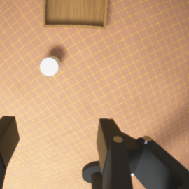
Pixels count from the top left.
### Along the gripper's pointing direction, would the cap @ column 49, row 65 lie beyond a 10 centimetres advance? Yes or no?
yes

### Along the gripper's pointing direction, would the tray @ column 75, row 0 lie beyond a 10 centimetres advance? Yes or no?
yes

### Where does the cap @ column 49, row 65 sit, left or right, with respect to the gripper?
Left, judging by the image.

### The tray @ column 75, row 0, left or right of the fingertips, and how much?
Close to 1.3 centimetres to the right.

